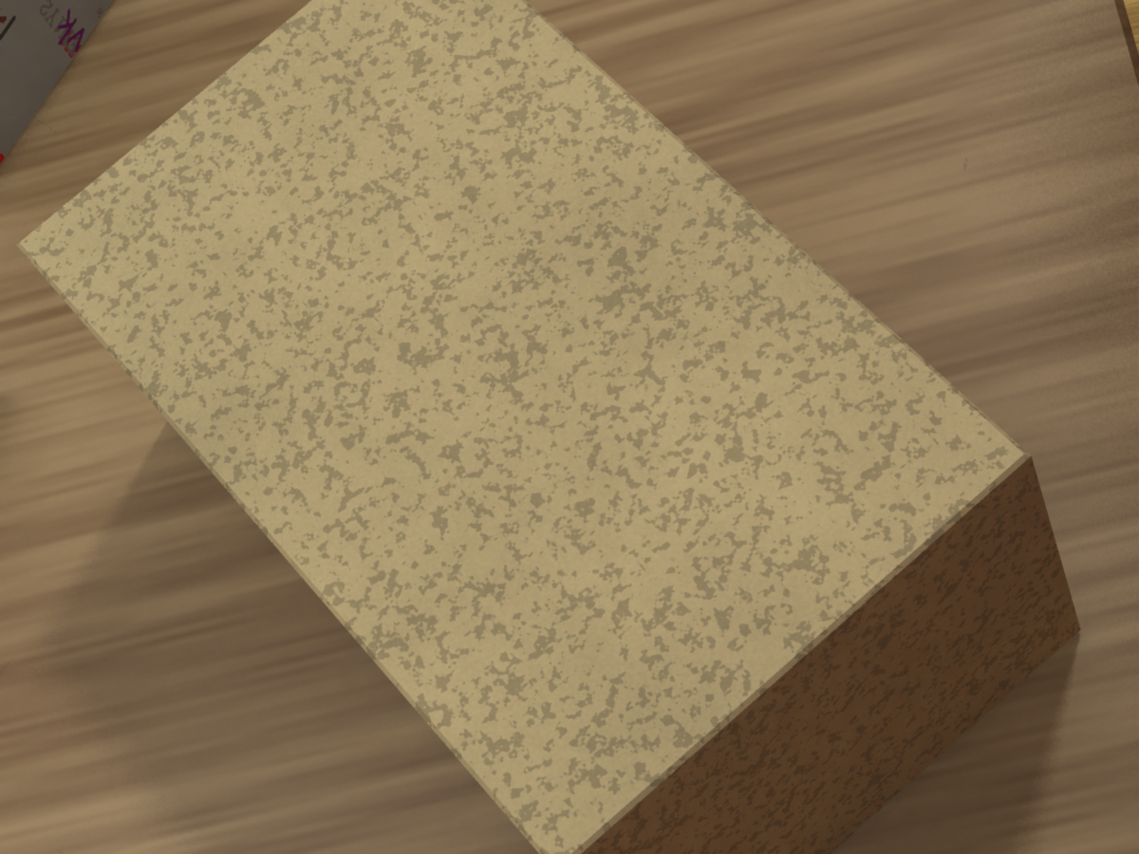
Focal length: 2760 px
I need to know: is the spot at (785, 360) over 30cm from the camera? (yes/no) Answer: Yes
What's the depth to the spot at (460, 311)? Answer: Approximately 51.3cm.
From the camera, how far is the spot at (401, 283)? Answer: The depth is 51.9cm.
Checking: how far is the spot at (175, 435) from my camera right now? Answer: Roughly 61.3cm from the viewpoint.
